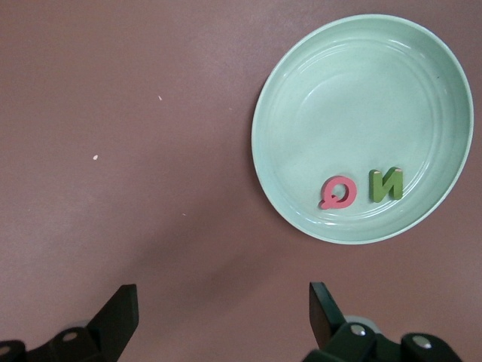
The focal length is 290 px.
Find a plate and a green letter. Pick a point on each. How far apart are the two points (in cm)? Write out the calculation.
Plate: pixel (370, 94), depth ≈ 26.7 cm
Green letter: pixel (390, 182), depth ≈ 27.9 cm
Offset in the image plane ≈ 8.5 cm
Depth offset = 27.9 − 26.7 = 1.2 cm
Distance = √(offset in the image plane² + depth offset²) = √(8.5² + 1.2²) = 8.6 cm
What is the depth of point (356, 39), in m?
0.250
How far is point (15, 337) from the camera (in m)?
0.303
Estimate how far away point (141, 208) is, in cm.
28.1
